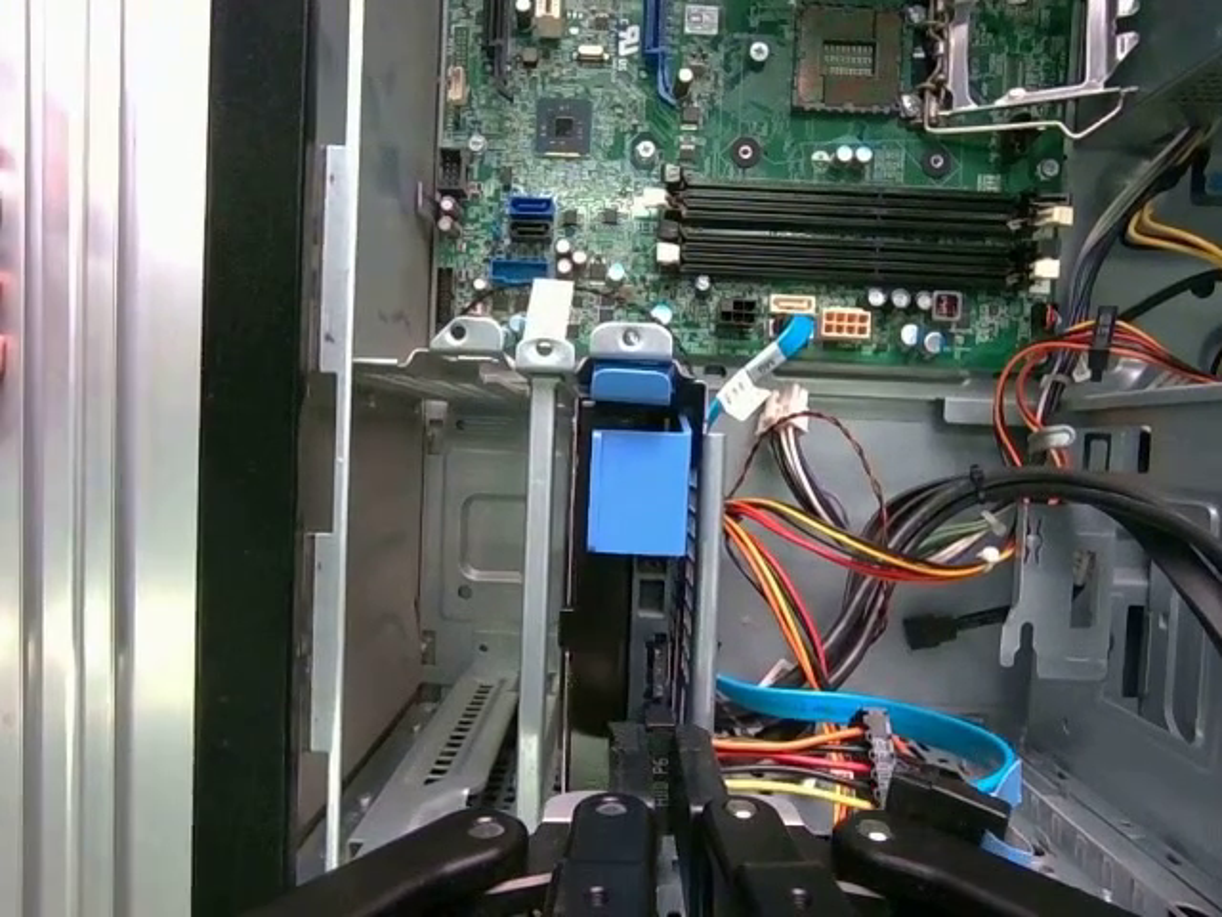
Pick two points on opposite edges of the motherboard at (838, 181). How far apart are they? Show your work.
Physical span ≈ 24.3 cm
Edge pixels: (438, 172), (1061, 187)
Span in pixels = √((1061 - 438)² + (187 - 172)²) = 623 px
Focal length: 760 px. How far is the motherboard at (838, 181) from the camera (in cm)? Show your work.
Distance = focal length · physical span / span in pixels = 760 · 24.3 / 623 = 29.6 cm
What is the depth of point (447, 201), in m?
0.285
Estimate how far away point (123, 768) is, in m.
0.326
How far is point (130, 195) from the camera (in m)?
0.315
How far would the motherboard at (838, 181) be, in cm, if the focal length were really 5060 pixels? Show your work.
Distance = focal length · physical span / span in pixels = 5060 · 24.3 / 623 = 197.4 cm
